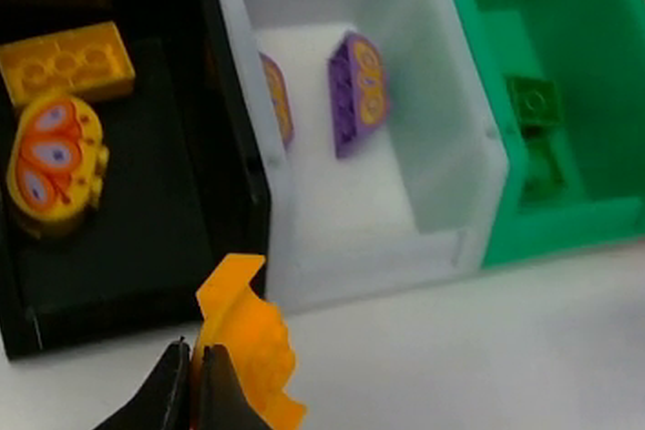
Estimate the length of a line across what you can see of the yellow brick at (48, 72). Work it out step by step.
Physical size: about 6.5 cm
Endpoints: (3, 83), (128, 55)
Size in pixels = sqrt((128 - 3)^2 + (83 - 55)^2) = 128 px
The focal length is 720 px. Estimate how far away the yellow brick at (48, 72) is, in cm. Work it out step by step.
Distance = focal length * physical size / size in pixels = 720 * 6.5 / 128 = 36.6 cm
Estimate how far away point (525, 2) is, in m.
0.456
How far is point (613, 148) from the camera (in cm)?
41.2
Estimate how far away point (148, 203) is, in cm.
37.1
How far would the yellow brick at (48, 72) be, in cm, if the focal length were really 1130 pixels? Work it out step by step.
Distance = focal length * physical size / size in pixels = 1130 * 6.5 / 128 = 57.4 cm
